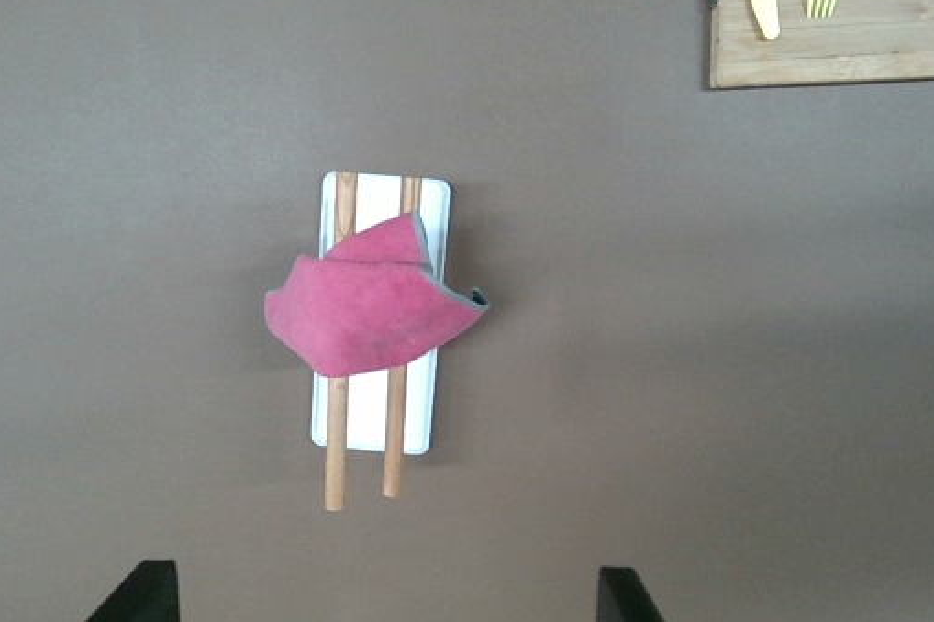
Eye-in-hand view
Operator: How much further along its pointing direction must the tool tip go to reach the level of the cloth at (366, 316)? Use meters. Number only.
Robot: 0.316
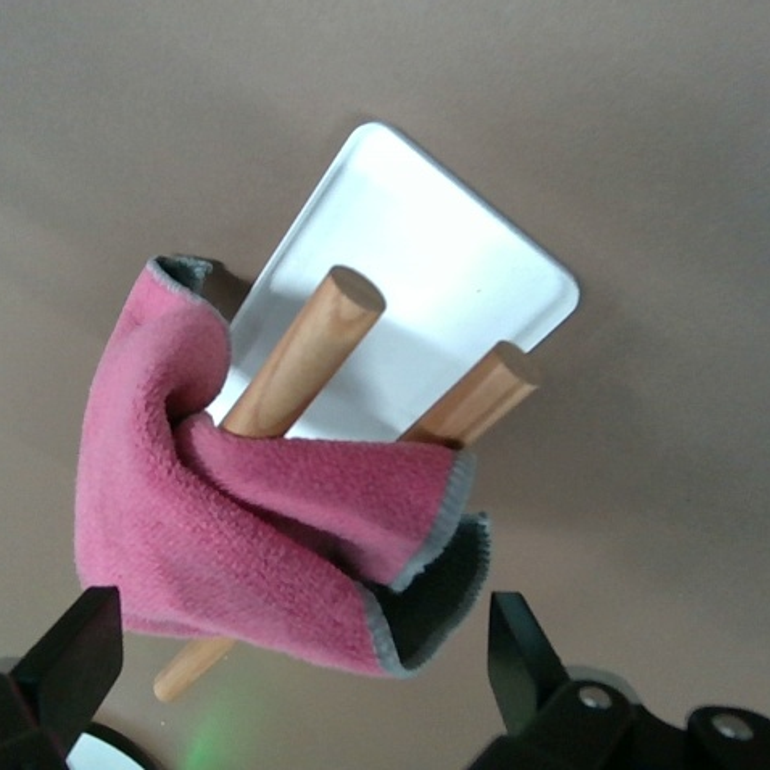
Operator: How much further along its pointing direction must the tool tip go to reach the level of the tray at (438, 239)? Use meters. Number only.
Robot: 0.088
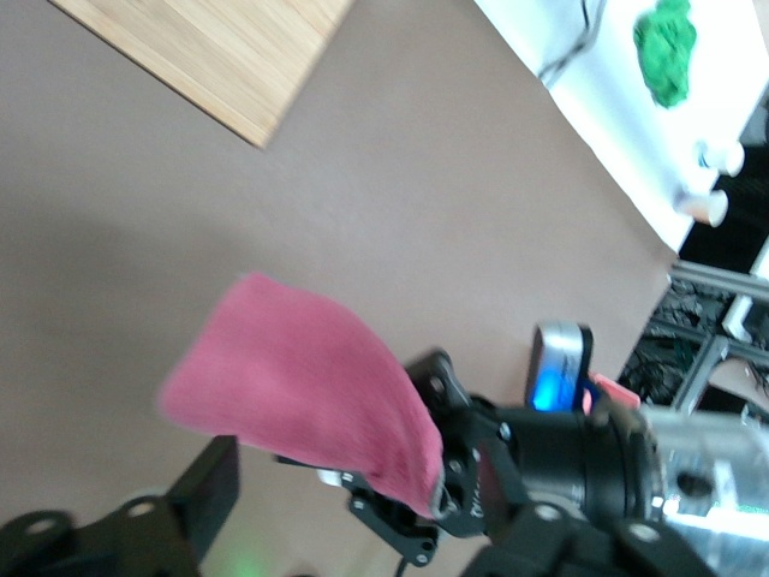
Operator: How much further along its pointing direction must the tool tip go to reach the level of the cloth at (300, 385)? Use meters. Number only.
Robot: 0.033
